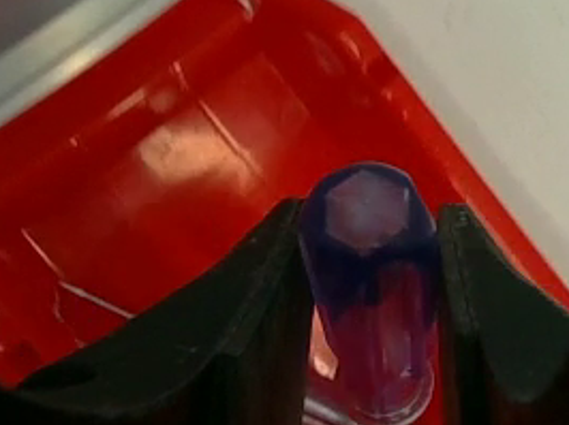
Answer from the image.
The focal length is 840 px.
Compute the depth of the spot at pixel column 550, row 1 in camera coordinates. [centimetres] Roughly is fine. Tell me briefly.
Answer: Maybe 30 cm.
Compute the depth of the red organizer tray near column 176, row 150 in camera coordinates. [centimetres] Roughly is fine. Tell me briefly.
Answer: Maybe 28 cm.
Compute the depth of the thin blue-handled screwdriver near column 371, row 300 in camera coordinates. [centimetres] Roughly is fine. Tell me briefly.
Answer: Maybe 12 cm.
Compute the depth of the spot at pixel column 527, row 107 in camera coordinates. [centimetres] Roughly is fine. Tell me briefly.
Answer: Maybe 30 cm.
